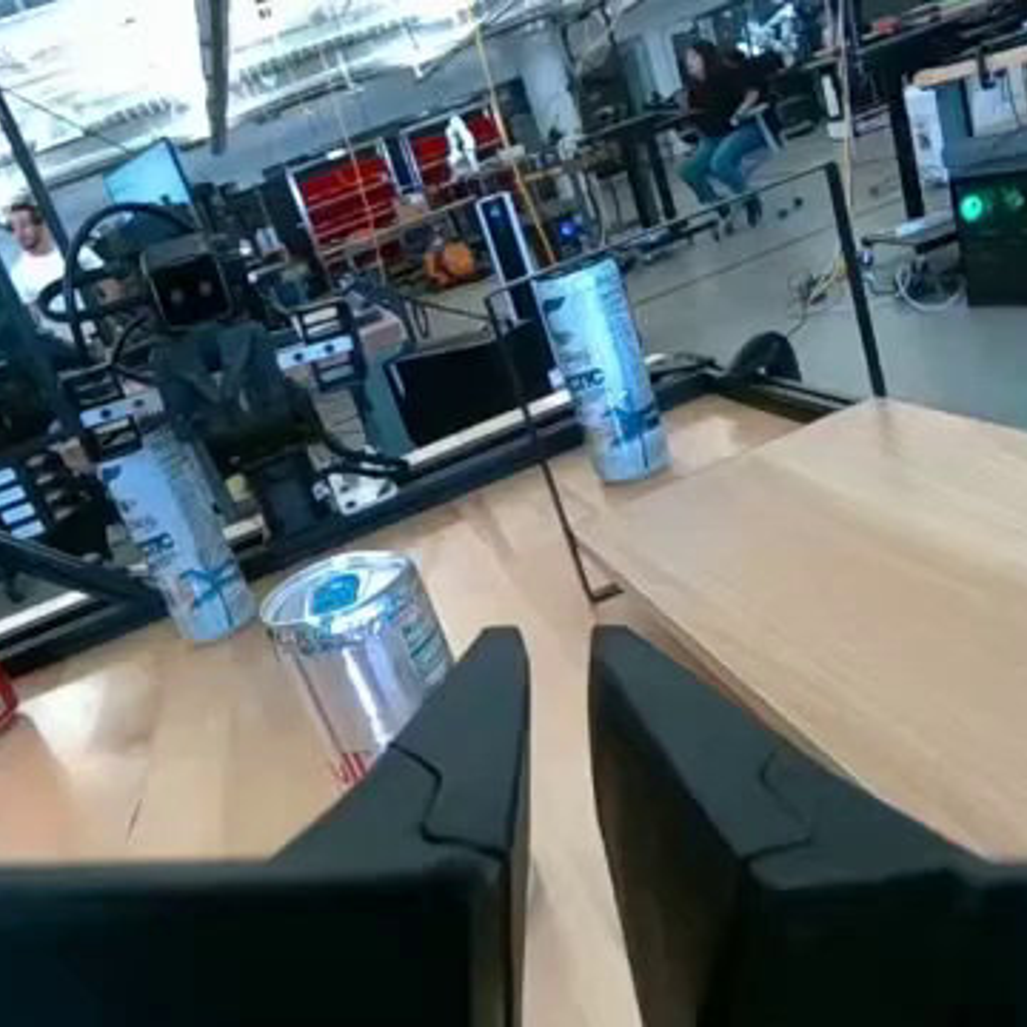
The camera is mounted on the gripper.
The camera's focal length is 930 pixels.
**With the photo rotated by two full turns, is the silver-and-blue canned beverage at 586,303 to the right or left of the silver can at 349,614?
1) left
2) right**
2)

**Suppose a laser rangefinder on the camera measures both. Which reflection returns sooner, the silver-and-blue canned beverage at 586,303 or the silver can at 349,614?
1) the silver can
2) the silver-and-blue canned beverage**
1)

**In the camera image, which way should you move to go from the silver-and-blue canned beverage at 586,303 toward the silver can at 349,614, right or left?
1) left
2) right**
1)

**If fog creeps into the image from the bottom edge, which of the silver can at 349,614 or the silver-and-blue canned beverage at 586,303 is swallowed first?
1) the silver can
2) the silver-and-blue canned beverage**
1)

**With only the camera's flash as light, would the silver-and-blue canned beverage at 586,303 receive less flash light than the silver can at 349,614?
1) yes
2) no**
1)

